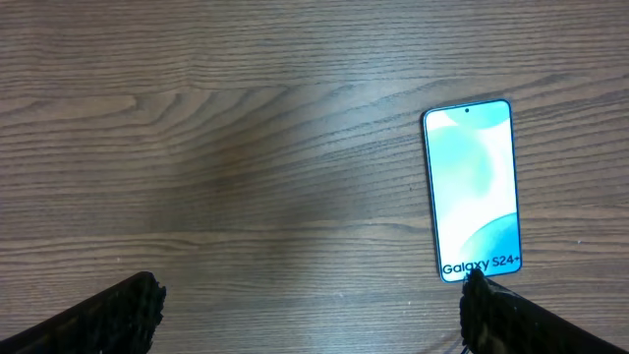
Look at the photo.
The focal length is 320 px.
Seen from the camera, point <25, 304> lies at a depth of 0.30 metres.
From the lens, point <277, 187> is about 0.28 metres away.
Measured from the camera, point <195, 292> is 0.30 metres away.
The scene depth at point <584, 69> is 0.28 metres.
Point <59, 182> is at a depth of 0.28 metres.
From where the picture was taken, point <255, 325> is about 0.30 metres away.
The distance between the lens and point <577, 233> is 0.30 metres.
